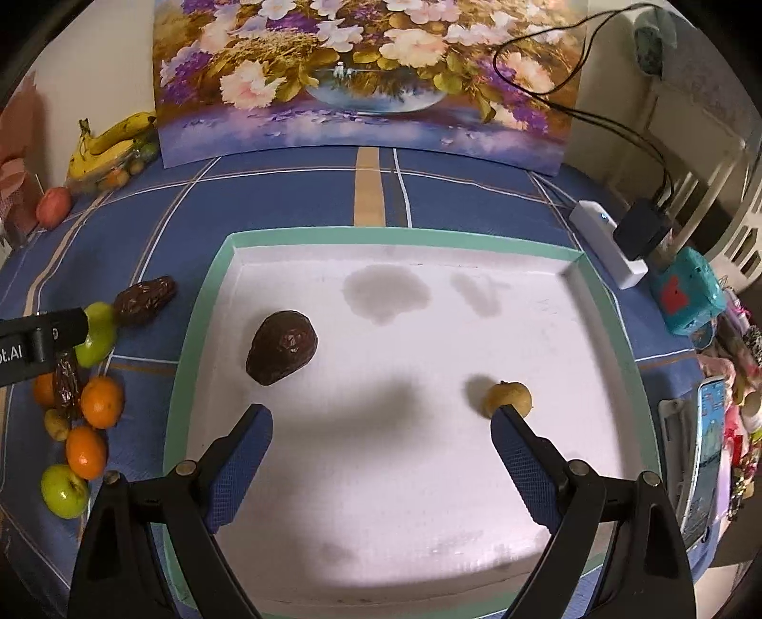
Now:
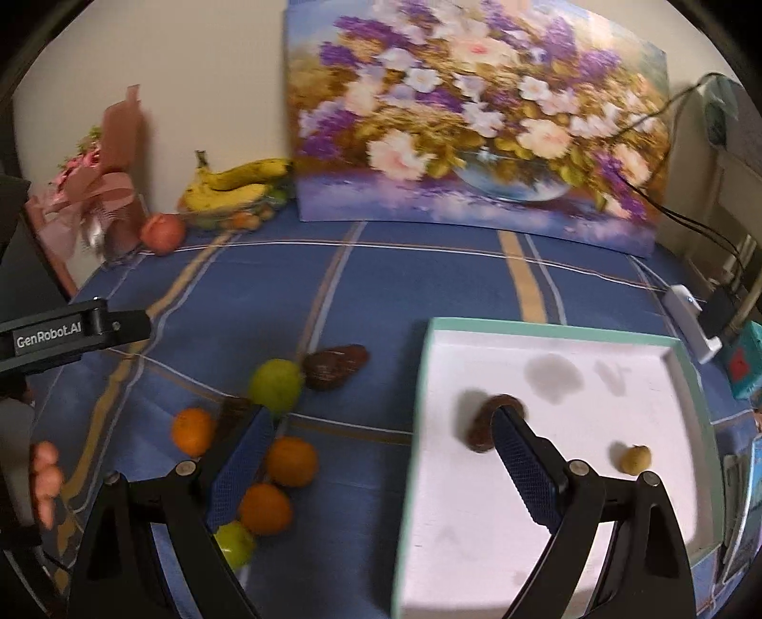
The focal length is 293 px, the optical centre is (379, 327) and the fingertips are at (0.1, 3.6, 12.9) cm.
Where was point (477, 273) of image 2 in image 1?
[318, 188]
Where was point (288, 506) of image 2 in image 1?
[104, 448]
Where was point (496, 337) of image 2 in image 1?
[309, 248]
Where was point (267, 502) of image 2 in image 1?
[86, 444]
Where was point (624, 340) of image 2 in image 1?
[498, 247]
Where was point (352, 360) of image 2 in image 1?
[155, 292]
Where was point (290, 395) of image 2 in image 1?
[104, 336]
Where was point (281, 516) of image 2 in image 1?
[98, 459]
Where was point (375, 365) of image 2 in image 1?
[182, 297]
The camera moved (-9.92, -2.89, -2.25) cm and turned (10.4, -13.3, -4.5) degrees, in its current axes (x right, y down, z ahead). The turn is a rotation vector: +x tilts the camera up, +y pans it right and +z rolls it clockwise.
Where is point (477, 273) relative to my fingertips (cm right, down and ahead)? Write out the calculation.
In image 1: (318, 188)
Lens distortion: too large to triangulate
Depth ≈ 30.6 cm
Right of the camera ≈ 10.8 cm
Down from the camera ≈ -5.9 cm
From the fingertips = (right, down, depth) - fingertips = (10.8, -5.9, 30.6) - (0.1, 3.6, 12.9) = (10.7, -9.5, 17.7) cm
Would closing now pinch that exact spot? no
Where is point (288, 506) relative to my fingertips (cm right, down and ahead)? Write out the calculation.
In image 1: (104, 448)
Lens distortion: too large to triangulate
Depth ≈ 15.2 cm
Right of the camera ≈ -5.7 cm
Down from the camera ≈ 11.2 cm
From the fingertips = (right, down, depth) - fingertips = (-5.7, 11.2, 15.2) - (0.1, 3.6, 12.9) = (-5.8, 7.6, 2.3) cm
Would closing now pinch that exact spot? no
